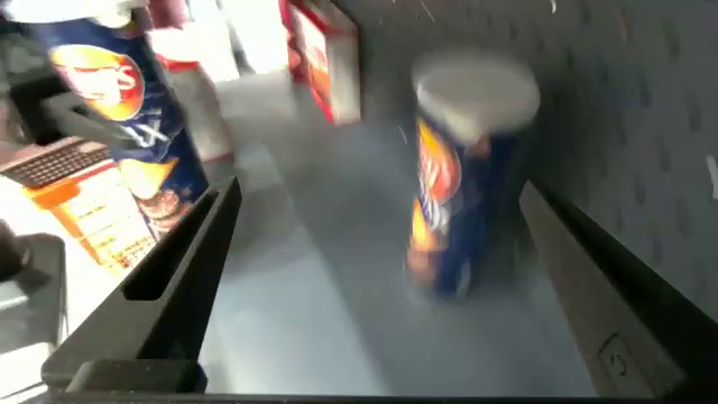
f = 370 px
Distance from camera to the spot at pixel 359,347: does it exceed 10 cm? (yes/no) yes
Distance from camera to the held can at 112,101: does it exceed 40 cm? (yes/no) no
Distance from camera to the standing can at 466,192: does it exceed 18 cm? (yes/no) yes
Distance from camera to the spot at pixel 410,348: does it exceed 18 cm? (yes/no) yes
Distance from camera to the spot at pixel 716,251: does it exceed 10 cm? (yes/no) yes
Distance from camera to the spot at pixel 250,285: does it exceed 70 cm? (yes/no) no
